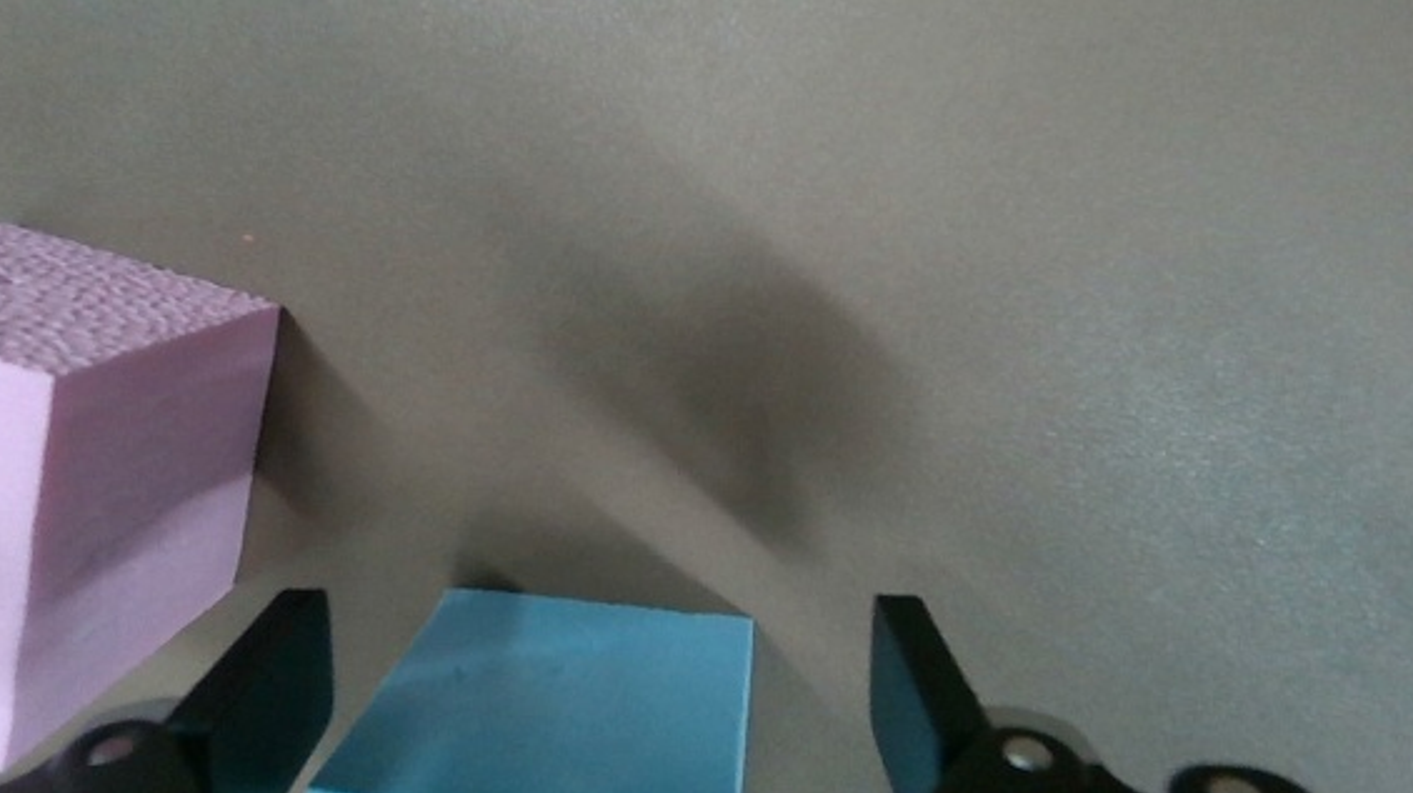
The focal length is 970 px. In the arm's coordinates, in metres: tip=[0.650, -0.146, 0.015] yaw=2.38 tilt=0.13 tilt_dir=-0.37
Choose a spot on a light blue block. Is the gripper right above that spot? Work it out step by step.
Light blue block: pixel (548, 736)
Going straight down, the gripper lands at: (599, 652)
Offset right in the image ≈ -0.005 m
Offset up in the image ≈ -0.003 m
Image right, in the arm's axes = (cos(yaw), sin(yaw)) = (cos(2.38), sin(2.38)) = (-0.724, 0.690)
Image up, in the arm's axes = (-sin(yaw), cos(yaw)) = (-0.690, -0.724)
Move = offset right × image right + offset up × image up = -0.005 × (-0.724, 0.690) + (-0.003) × (-0.690, -0.724) = (0.006, -0.001) m
Goal = tip + move = (0.650, -0.146) + (0.006, -0.001) = (0.656, -0.147) m
Length of the move = √(0.006² + (-0.001)²) = 0.006 m
Lined up (within 0.02 m)? 0.006 < 0.02, so yes
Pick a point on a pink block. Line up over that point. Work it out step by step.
Pink block: pixel (61, 393)
Going straight down, the gripper lands at: (599, 652)
Offset right in the image ≈ -0.067 m
Offset up in the image ≈ 0.054 m
Image right, in the arm's axes = (cos(yaw), sin(yaw)) = (cos(2.38), sin(2.38)) = (-0.724, 0.690)
Image up, in the arm's axes = (-sin(yaw), cos(yaw)) = (-0.690, -0.724)
Move = offset right × image right + offset up × image up = -0.067 × (-0.724, 0.690) + 0.054 × (-0.690, -0.724) = (0.011, -0.085) m
Goal = tip + move = (0.650, -0.146) + (0.011, -0.085) = (0.661, -0.231) m
Length of the move = √(0.011² + (-0.085)²) = 0.086 m
Lined up before the move (within 0.02 m)? 0.086 ≥ 0.02, so no
